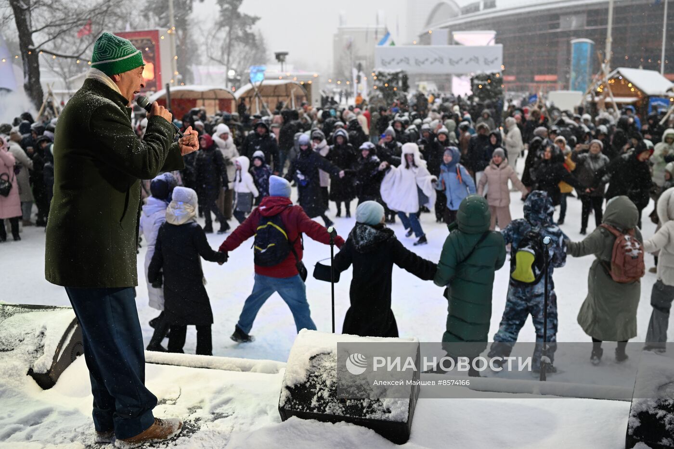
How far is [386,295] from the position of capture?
168 inches

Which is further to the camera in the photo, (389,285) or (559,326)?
(559,326)

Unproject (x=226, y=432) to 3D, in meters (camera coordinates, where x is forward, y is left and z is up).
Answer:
(2.68, 0.49, -0.93)

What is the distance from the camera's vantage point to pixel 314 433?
252 centimetres

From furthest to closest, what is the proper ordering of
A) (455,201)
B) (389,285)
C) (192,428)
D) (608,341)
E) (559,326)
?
(455,201) > (559,326) > (608,341) > (389,285) > (192,428)

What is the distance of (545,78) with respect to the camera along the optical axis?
71.1 m

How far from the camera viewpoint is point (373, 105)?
24469 mm

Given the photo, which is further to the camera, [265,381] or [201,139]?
[201,139]

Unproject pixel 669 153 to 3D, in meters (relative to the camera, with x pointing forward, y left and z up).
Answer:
(9.26, -5.11, 1.09)

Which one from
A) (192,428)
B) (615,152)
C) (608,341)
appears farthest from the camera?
(615,152)

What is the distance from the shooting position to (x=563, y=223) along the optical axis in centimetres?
1050

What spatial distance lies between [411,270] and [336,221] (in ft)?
21.8

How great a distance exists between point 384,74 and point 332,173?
69.0 ft

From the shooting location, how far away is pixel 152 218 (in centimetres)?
550

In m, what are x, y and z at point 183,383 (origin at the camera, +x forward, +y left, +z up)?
(3.23, 0.82, -0.85)

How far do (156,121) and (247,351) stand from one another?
3.42 m

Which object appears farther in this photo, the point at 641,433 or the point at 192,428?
the point at 192,428

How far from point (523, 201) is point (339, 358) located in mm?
9837

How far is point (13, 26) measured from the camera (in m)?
18.5

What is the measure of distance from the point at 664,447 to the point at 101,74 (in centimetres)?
254

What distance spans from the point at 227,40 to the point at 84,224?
208 feet

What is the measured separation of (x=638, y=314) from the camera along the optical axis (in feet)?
21.3

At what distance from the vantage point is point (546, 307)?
4.19 m
